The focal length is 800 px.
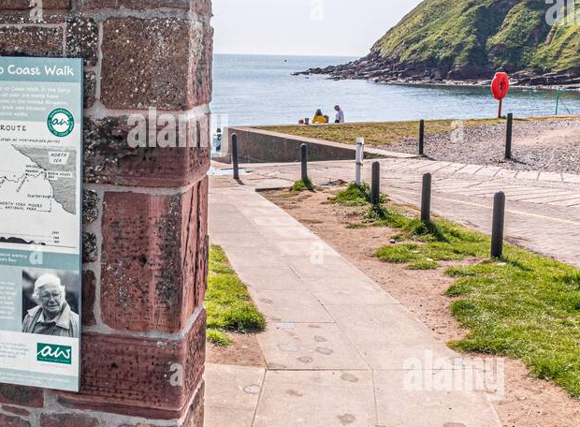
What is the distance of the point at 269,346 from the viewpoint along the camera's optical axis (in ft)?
21.7

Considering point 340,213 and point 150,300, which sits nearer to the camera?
point 150,300

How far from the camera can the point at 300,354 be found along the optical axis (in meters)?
6.45

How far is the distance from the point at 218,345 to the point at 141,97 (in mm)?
3684

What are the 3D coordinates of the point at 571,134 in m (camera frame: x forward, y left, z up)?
(25.26, -8.30, 2.39)

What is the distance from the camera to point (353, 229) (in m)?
11.9

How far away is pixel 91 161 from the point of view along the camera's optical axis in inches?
131

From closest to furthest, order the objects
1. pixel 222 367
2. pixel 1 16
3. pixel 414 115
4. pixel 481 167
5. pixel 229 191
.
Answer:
pixel 1 16 → pixel 222 367 → pixel 229 191 → pixel 481 167 → pixel 414 115

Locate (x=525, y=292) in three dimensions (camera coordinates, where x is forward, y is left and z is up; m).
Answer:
(8.18, -2.24, -0.75)

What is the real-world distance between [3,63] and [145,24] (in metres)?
0.65

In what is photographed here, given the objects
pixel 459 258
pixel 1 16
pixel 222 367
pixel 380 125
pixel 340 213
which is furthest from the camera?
pixel 380 125

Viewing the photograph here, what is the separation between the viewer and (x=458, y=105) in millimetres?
74192

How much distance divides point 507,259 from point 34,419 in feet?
23.1

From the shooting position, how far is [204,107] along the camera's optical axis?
3648mm

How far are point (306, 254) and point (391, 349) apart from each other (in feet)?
12.0

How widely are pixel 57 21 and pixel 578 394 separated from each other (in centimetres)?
434

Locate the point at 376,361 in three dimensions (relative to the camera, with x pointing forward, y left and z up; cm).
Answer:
(635, -65, -113)

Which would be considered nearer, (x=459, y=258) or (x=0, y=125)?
(x=0, y=125)

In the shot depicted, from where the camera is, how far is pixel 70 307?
3.43m

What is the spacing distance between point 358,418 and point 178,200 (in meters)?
2.50

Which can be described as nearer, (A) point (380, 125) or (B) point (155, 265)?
(B) point (155, 265)

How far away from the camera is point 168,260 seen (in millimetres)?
3377

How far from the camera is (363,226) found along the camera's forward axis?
12.1 meters
